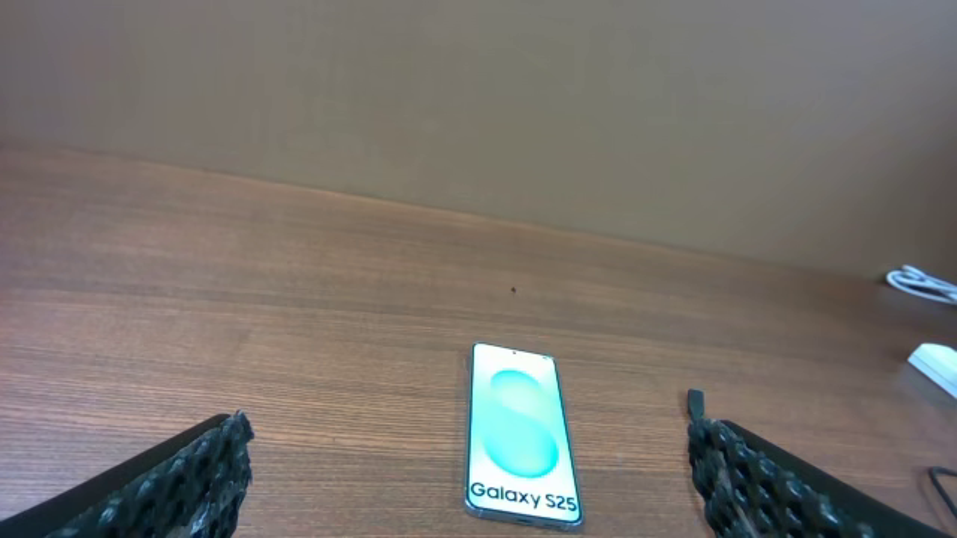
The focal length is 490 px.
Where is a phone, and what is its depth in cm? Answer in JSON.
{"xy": [519, 462], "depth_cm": 30.1}
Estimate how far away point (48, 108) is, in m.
0.520
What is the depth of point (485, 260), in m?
0.532
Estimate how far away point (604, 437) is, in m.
0.346
